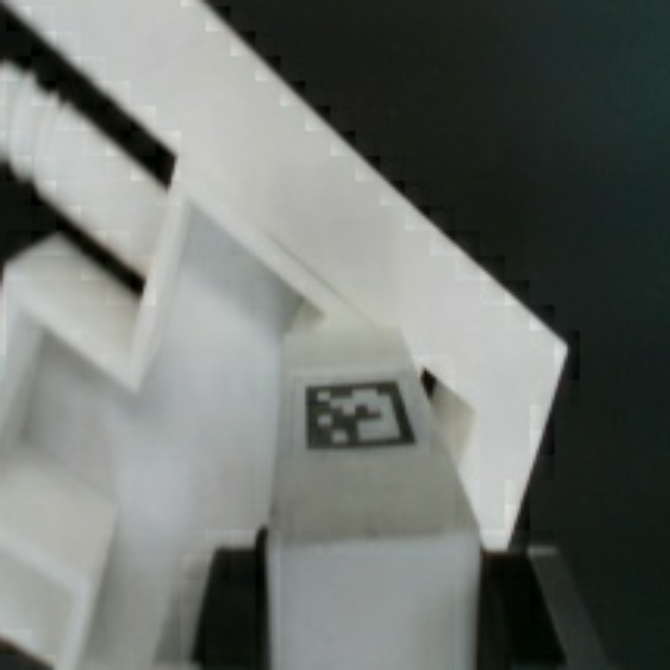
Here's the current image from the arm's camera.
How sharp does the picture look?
It looks soft and slightly blurry, with blocky compression marks along some edges.
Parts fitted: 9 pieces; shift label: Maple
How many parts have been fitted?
9 pieces
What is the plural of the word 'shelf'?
Shelves
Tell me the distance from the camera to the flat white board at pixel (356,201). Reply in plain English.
About 4.9 inches.
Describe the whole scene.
Several plain white parts with straight edges and angled faces are seen close up against a dark background. A white piece at the bottom carries a square black-and-white marker, with dark parts on both sides of it. At the upper left there is a rounded white piece with ridges.
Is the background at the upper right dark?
Yes, the background there is very dark.
